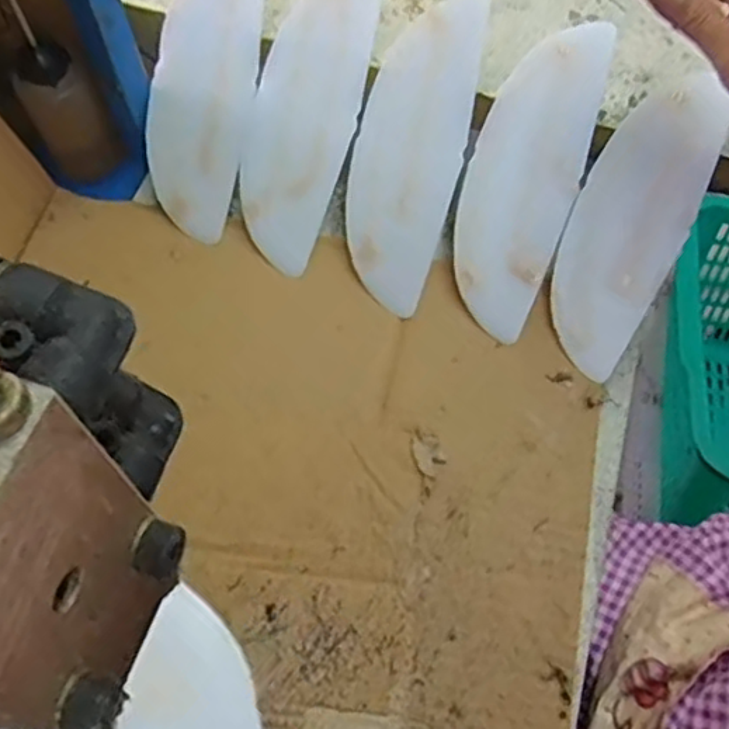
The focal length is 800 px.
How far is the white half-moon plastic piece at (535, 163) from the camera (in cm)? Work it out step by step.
Endpoints: (600, 22), (486, 333)
Physical size ≈ 22.1 cm
Apparent size = √((600 − 486)² + (333 − 22)²) = 331 px
Distance from the camera = focal length × physical size ÷ apparent size = 800 × 22.1 ÷ 331 = 53.4 cm
